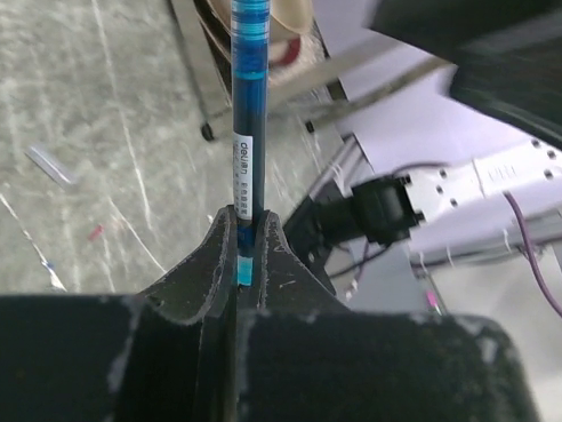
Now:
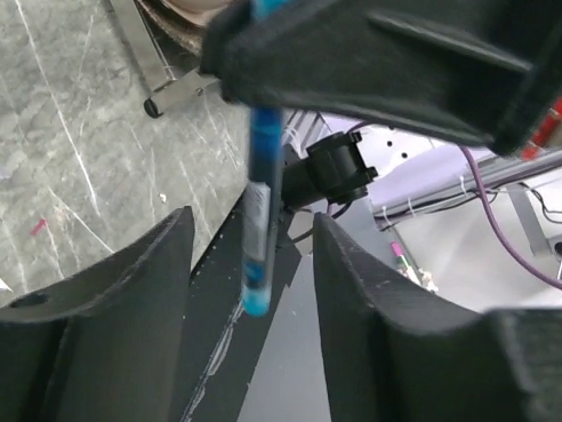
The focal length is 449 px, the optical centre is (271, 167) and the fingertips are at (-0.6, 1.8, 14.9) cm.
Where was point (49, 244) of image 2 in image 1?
[103, 250]
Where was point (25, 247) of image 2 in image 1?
[82, 251]
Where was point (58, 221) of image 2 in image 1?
[114, 229]
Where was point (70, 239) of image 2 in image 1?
[122, 248]
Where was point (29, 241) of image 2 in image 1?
[85, 246]
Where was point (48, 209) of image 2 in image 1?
[106, 217]
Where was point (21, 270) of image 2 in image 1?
[76, 272]
